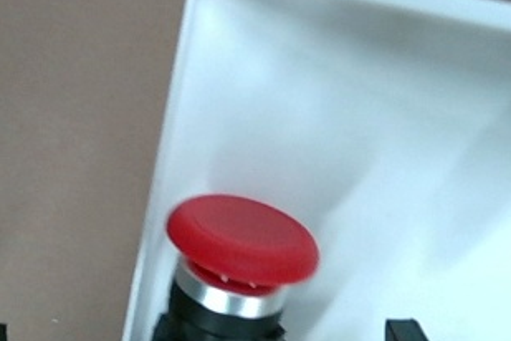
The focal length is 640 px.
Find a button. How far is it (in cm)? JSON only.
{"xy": [242, 247], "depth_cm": 15.2}
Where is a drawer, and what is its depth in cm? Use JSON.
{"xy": [500, 199], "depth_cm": 17.1}
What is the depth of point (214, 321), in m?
0.163
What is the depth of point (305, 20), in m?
0.157
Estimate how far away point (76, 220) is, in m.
0.333
